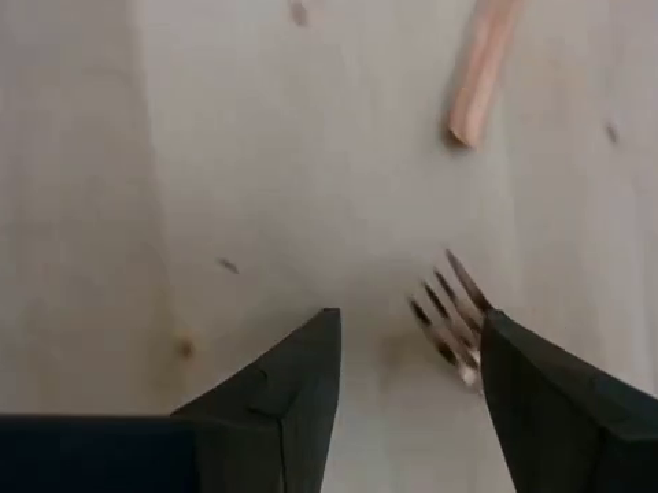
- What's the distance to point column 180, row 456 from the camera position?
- 36 mm
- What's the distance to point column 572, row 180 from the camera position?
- 124 mm
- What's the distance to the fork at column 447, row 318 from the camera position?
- 115 mm
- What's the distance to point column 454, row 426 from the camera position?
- 116 mm
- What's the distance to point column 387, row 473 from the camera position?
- 112 mm
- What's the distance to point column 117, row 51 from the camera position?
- 97 mm
